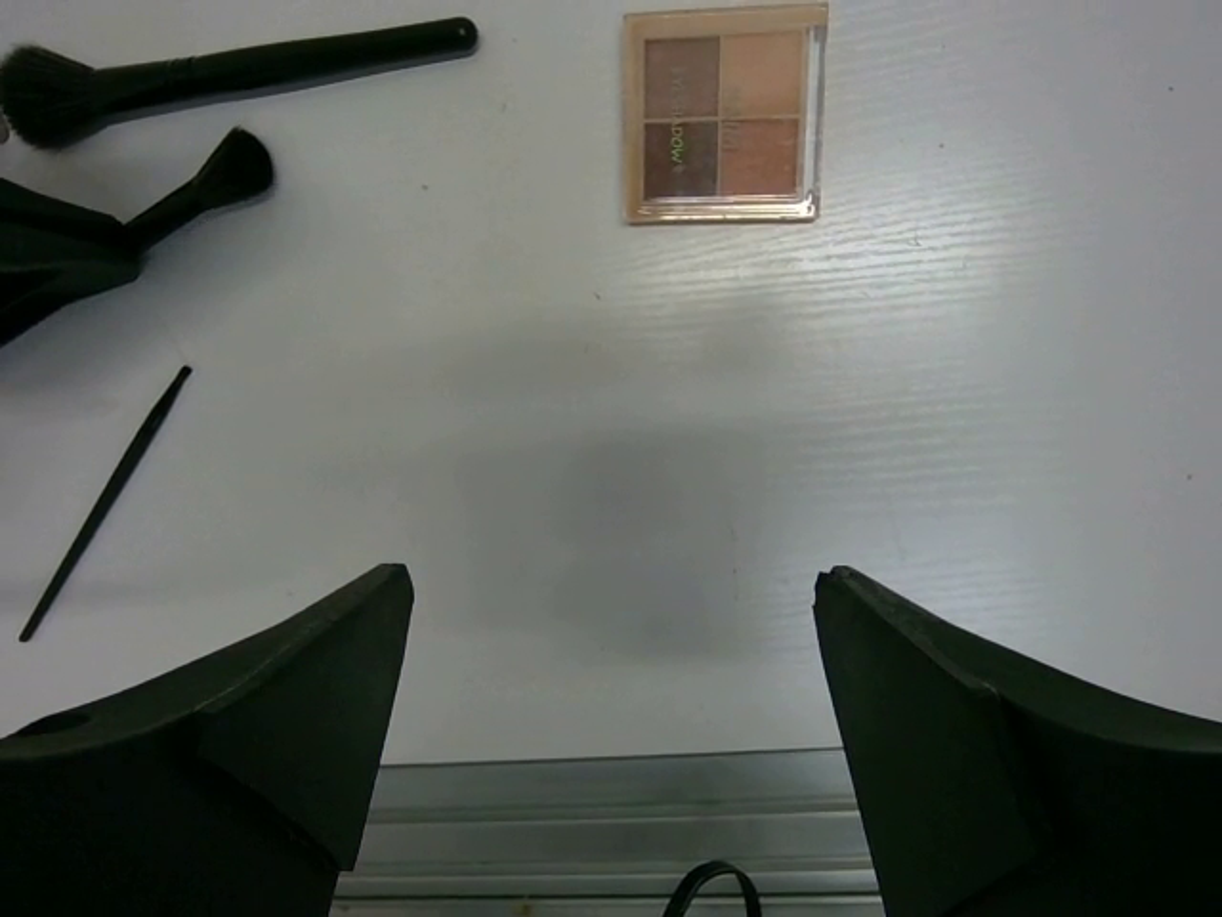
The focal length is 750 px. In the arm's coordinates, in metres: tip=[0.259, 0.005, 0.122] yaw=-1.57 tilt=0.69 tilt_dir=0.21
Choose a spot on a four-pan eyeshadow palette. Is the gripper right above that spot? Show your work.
Four-pan eyeshadow palette: pixel (726, 115)
Going straight down, the gripper lands at: (677, 455)
Gap right in the image ~ 0.017 m
Gap up in the image ~ 0.120 m
Image right, in the arm's axes = (cos(yaw), sin(yaw)) = (cos(-1.57), sin(-1.57)) = (0.001, -1.000)
Image up, in the arm's axes = (-sin(yaw), cos(yaw)) = (1.000, 0.001)
Move = gap right * image right + gap up * image up = 0.017 * (0.001, -1.000) + 0.120 * (1.000, 0.001) = (0.120, -0.017) m
Target = tip + move = (0.259, 0.005) + (0.120, -0.017) = (0.379, -0.012) m
Length of the move = sqrt(0.120**2 + (-0.017)**2) = 0.121 m
Lined up (within 0.02 m)? 0.121 >= 0.02, so no
